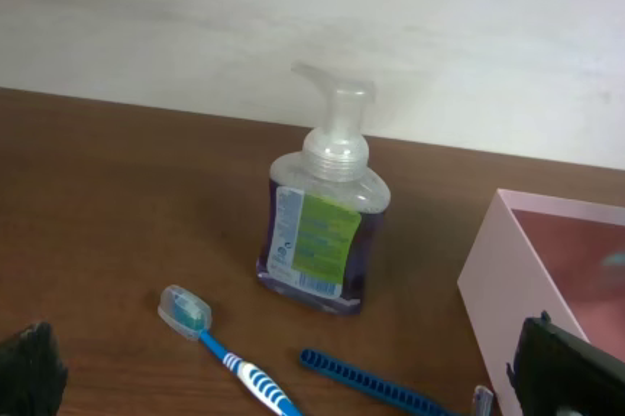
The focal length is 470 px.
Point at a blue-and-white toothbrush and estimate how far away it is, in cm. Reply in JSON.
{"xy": [183, 308], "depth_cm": 30.1}
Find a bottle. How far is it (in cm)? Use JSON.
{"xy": [330, 195], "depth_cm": 29.1}
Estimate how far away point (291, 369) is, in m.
0.294
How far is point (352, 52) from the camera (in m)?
0.582
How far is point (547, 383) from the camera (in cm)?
8.4
